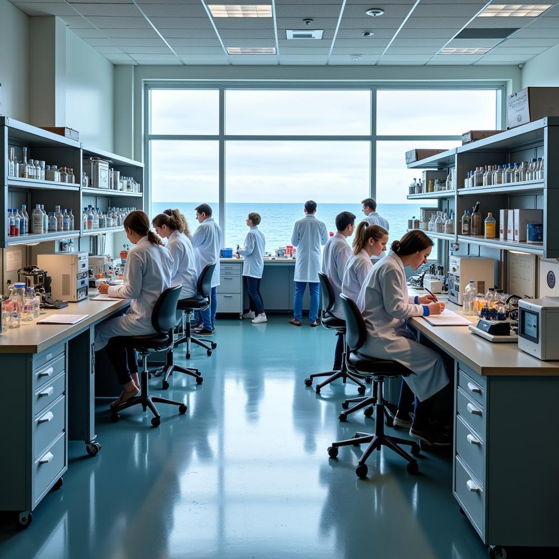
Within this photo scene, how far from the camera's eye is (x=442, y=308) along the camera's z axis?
12.4ft

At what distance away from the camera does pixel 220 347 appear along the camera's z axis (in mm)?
6474

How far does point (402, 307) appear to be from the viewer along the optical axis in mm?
3484

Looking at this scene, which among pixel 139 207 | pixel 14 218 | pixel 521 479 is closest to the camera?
pixel 521 479

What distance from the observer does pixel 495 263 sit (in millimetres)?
4457

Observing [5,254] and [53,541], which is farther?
[5,254]

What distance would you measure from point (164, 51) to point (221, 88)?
116 centimetres

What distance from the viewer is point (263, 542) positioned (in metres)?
2.61

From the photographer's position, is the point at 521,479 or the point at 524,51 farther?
the point at 524,51

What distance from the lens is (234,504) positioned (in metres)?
2.96

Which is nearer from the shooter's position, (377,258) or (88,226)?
(88,226)

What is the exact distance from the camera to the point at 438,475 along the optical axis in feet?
11.0

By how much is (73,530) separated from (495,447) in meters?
1.83

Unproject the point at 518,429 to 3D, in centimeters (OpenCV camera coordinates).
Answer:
(95, 60, 246)

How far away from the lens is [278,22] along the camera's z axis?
6.20 metres

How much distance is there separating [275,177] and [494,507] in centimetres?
814

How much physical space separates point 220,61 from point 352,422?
553 cm

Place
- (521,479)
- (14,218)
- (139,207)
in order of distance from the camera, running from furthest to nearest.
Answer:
(139,207) → (14,218) → (521,479)

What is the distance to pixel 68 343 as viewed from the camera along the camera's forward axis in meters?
3.27

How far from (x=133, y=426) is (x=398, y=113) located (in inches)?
244

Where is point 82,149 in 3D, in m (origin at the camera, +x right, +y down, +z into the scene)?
(-1.54, -1.01, 4.82)

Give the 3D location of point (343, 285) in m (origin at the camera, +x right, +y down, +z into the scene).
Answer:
(0.45, 0.05, 4.38)

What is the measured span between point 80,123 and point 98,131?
0.78 meters
